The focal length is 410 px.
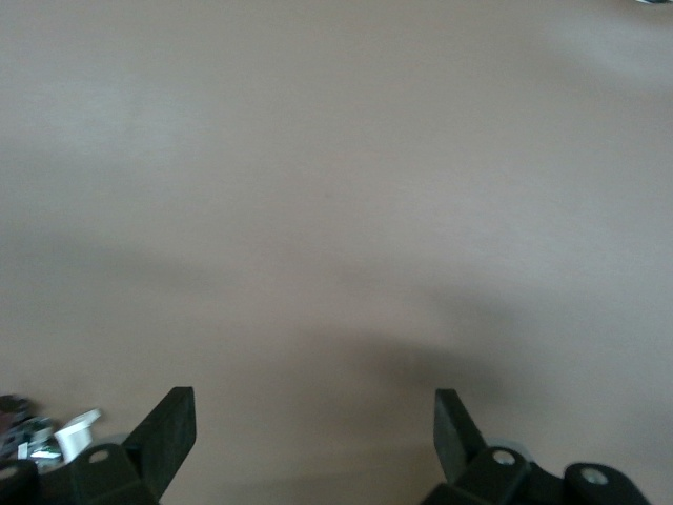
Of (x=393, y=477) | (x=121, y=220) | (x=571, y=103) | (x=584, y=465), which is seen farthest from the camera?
(x=393, y=477)

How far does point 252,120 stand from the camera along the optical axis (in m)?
0.373

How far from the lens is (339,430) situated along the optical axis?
420mm

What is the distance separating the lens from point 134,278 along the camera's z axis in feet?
1.248

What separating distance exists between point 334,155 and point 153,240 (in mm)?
187

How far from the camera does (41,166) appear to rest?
0.360 meters

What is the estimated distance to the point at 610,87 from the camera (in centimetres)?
40.2

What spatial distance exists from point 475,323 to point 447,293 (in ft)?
0.150

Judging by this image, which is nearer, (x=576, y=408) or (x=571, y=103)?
(x=571, y=103)

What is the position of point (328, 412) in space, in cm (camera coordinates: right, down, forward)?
(-1.2, 15.9, 41.6)

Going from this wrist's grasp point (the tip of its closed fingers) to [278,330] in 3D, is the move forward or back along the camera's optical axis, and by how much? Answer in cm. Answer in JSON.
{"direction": "forward", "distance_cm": 23.6}

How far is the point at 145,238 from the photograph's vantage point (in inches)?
14.83

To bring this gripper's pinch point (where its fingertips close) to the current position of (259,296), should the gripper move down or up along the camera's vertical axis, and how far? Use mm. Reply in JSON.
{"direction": "up", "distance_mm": 25}

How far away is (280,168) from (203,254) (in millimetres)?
108

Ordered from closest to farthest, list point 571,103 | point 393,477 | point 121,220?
1. point 121,220
2. point 571,103
3. point 393,477

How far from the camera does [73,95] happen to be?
355mm

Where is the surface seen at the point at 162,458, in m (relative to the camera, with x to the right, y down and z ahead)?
(-0.054, 0.062, 0.124)

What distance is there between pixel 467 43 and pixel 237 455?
0.463 metres

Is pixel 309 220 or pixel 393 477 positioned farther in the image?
pixel 393 477

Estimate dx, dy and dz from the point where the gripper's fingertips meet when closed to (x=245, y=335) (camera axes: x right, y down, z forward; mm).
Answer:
(-82, 14, 233)

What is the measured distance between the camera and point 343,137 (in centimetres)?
38.3

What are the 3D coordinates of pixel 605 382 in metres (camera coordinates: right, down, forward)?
(0.291, 0.138, 0.444)

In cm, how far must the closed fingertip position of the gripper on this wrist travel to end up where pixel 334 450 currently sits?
29.3

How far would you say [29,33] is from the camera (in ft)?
1.136

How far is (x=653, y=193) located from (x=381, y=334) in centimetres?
32.0

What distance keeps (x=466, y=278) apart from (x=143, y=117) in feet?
1.120
